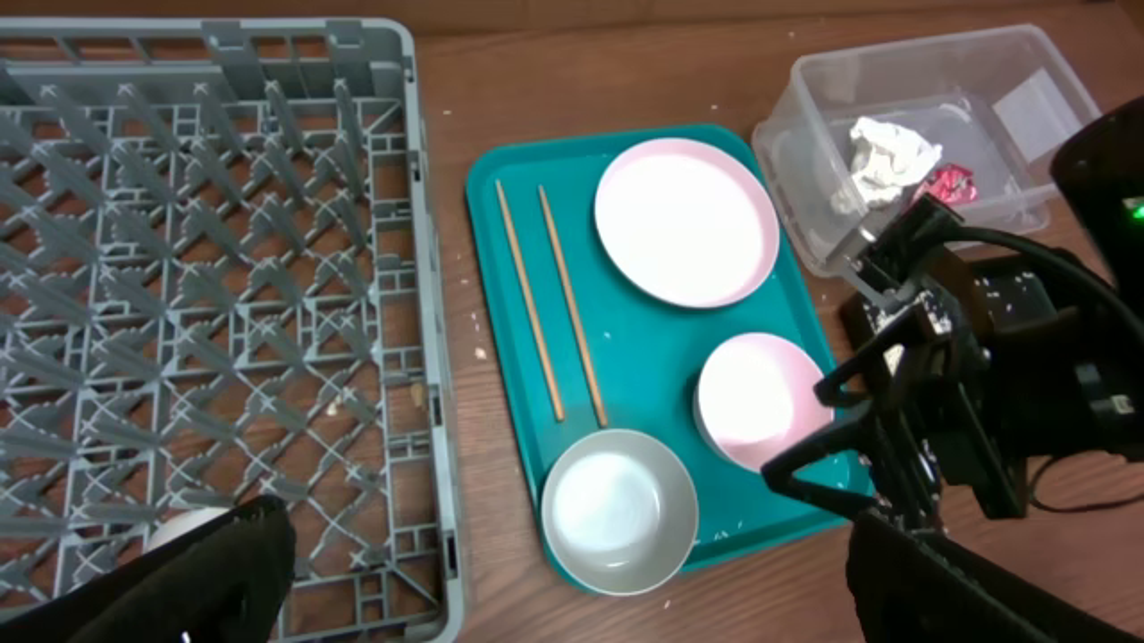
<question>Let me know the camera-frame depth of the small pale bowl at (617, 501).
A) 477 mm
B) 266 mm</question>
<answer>A) 477 mm</answer>
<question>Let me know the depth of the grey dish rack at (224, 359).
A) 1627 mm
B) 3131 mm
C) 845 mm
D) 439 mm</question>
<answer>D) 439 mm</answer>
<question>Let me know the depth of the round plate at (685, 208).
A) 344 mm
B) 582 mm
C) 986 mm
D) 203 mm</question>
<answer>B) 582 mm</answer>
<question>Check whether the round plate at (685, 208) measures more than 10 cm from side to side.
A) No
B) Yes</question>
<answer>B) Yes</answer>
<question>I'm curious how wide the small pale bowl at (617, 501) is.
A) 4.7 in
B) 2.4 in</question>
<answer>A) 4.7 in</answer>
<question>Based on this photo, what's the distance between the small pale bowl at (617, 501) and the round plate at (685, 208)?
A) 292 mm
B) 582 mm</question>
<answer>A) 292 mm</answer>
